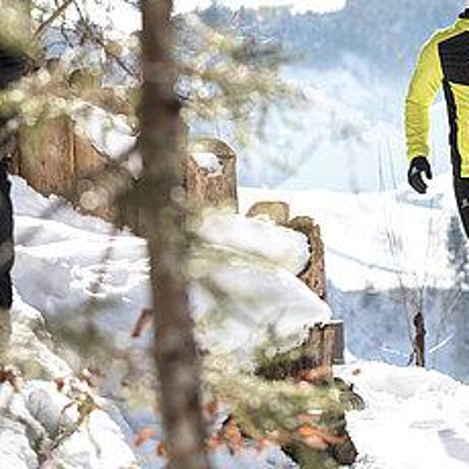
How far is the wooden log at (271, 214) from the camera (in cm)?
1194.8
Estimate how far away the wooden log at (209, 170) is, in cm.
1092.7
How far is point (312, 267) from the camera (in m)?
11.212
